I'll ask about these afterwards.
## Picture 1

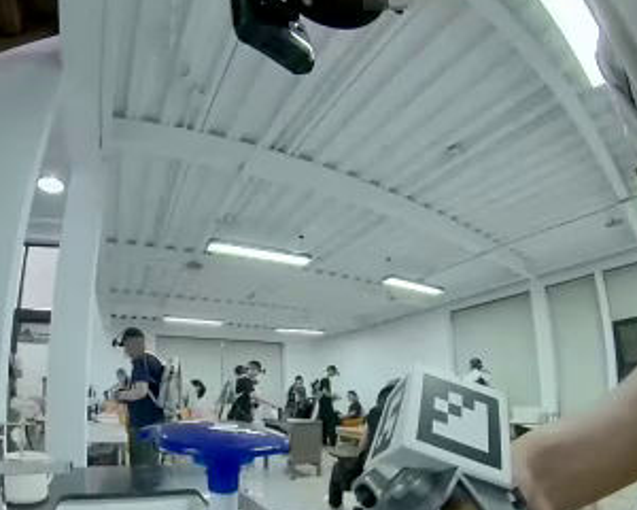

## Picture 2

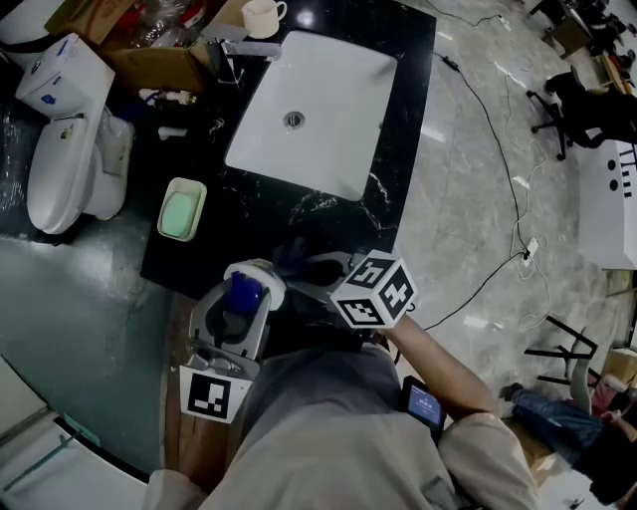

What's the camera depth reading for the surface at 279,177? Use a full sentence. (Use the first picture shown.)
Looking through the camera, the surface at 279,177 is about 2.56 meters away.
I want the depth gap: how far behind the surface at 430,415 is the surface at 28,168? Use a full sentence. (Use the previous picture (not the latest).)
The additional distance from the camera to the surface at 28,168, beyond the surface at 430,415, is 0.86 meters.
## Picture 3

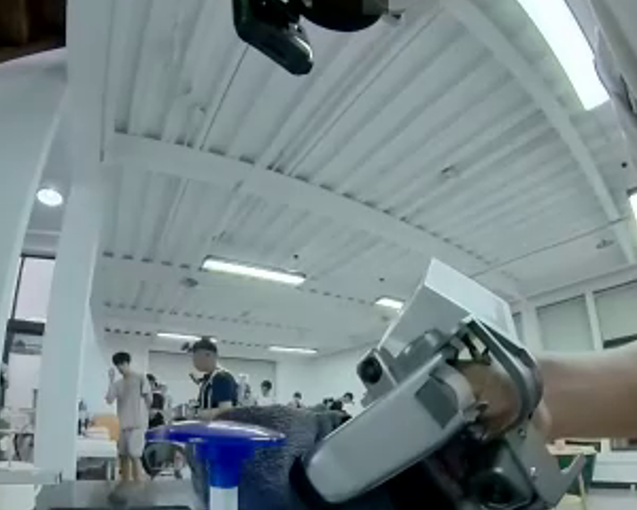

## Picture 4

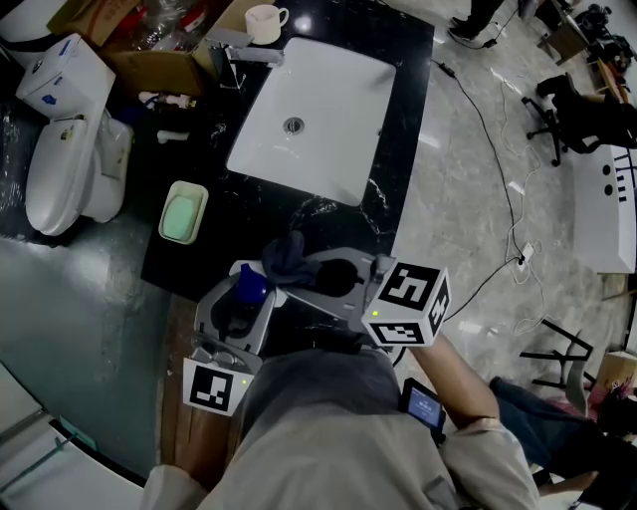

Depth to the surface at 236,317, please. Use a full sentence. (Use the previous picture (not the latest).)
Looking through the camera, the surface at 236,317 is about 4.66 meters away.
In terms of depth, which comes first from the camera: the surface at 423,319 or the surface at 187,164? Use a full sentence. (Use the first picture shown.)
Of the surface at 423,319 and the surface at 187,164, the one in front from the camera's view is the surface at 187,164.
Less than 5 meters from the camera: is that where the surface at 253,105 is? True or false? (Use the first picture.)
true
